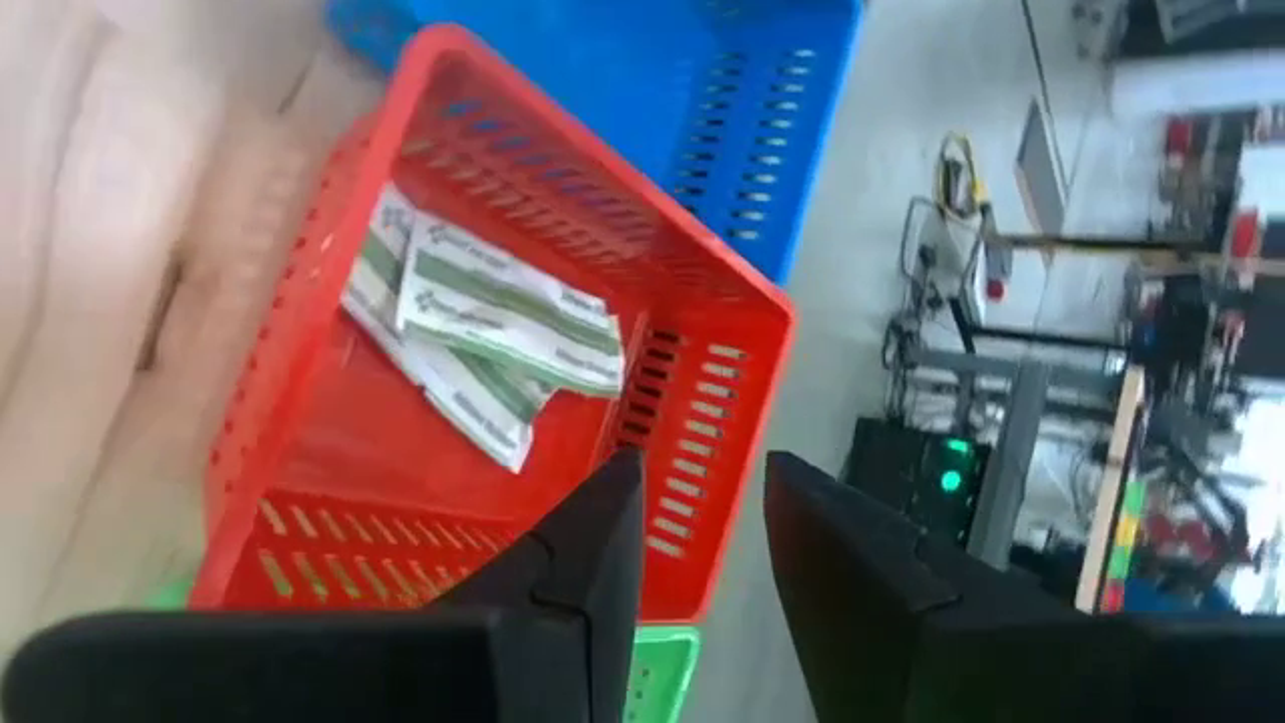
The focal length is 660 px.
**Can you tell me whether the green-striped bandage packet located at (484, 304) or the blue bin is closer to the camera?**
The green-striped bandage packet

**What would the green-striped bandage packet located at (484, 304) measure tip to tip, in millimetres?**
70 mm

**The green-striped bandage packet located at (484, 304) less wide than 50 mm? (yes/no)**
Yes

**How far does the blue bin located at (697, 79) sit from the green-striped bandage packet located at (484, 304), in millimetres?**
125 mm

